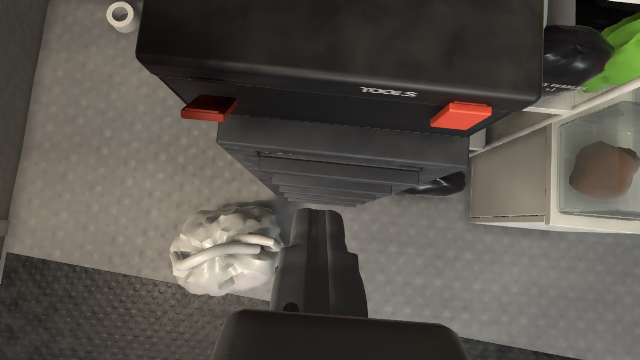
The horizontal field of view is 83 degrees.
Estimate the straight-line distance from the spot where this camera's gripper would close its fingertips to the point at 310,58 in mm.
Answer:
165

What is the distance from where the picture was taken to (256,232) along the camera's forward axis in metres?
0.93

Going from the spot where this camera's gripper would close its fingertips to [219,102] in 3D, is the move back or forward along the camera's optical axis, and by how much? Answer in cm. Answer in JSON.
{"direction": "forward", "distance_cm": 15.7}

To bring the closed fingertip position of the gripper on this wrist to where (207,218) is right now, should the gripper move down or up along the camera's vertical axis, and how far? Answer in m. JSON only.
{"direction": "down", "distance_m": 0.079}

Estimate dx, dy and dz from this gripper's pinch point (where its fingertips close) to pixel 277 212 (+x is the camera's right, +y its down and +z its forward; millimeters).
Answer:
(-139, 86, 1039)

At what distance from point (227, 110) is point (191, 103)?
0.03 metres

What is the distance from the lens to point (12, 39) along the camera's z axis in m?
1.13

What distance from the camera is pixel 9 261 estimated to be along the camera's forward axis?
115.9 cm

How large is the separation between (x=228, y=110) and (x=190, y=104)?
32mm

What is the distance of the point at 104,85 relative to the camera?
4.065 feet

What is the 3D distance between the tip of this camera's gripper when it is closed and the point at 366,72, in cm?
16.2

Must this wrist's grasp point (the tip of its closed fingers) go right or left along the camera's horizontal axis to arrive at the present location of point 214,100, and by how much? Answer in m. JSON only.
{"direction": "left", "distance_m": 0.094}

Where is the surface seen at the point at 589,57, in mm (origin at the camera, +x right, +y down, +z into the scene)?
(449, -204, 608)

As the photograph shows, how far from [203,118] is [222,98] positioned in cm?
4.2

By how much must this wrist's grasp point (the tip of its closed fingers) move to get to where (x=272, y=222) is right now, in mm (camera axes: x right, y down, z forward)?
(-129, 96, 835)

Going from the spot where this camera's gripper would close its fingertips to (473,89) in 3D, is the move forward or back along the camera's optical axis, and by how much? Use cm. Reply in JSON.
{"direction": "forward", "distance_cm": 12.0}

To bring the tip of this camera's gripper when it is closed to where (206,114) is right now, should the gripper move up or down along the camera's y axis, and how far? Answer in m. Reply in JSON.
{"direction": "up", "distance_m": 0.075}

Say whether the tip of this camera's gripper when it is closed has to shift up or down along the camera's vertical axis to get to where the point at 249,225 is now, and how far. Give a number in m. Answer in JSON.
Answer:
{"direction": "down", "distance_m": 0.095}

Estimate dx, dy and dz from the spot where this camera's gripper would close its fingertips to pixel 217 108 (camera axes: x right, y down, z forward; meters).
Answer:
(-0.086, -0.082, 0.142)

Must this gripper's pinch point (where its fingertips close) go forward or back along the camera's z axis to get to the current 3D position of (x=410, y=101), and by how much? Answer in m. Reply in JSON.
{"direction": "forward", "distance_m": 0.147}
